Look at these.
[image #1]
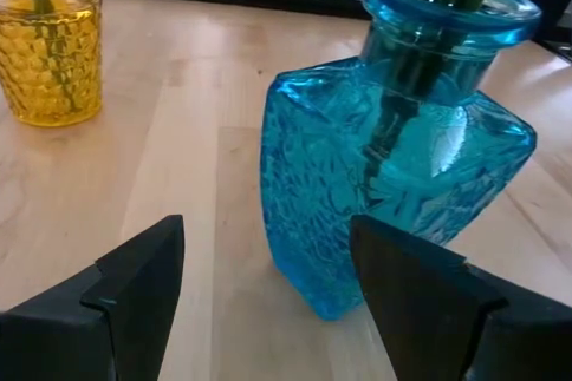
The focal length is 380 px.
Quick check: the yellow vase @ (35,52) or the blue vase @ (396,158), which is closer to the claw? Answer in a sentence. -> I'd say the blue vase.
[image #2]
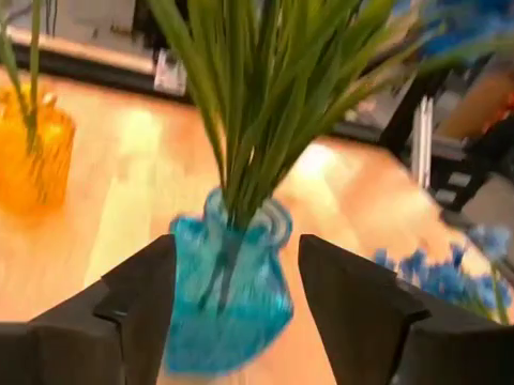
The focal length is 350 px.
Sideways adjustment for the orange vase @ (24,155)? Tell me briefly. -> 0.158 meters left, approximately.
